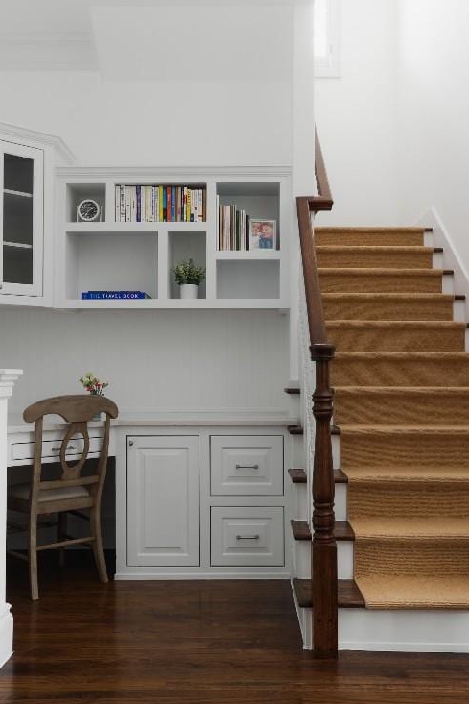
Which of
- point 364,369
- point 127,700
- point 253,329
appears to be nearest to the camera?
point 127,700

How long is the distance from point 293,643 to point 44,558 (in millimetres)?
1768

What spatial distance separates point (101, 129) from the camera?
404 centimetres

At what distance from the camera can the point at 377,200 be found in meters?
5.15

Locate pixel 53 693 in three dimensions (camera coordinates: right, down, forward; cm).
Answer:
(-56, 106, 205)

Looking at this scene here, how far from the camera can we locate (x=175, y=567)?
3316 mm

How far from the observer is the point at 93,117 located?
405 cm

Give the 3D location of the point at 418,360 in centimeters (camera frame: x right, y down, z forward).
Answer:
(90, 4, 323)

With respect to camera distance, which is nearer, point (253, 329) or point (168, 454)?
point (168, 454)

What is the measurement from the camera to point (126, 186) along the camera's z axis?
3.69m

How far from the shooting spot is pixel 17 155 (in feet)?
11.3

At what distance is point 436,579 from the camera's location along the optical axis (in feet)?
7.94

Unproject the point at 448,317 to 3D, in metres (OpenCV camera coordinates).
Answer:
(1.16, -0.19, 3.60)

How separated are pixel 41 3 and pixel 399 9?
287cm

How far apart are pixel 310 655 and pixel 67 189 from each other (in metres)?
2.66

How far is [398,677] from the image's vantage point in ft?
6.89

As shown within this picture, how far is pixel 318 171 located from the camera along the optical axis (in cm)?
408

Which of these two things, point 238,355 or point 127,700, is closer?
point 127,700

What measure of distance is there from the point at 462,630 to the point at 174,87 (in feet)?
10.9

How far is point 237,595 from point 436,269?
218 cm

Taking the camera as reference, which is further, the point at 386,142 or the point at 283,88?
the point at 386,142

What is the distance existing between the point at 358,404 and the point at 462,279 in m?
1.15

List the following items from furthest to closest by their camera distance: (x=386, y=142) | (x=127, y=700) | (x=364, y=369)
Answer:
(x=386, y=142) > (x=364, y=369) > (x=127, y=700)
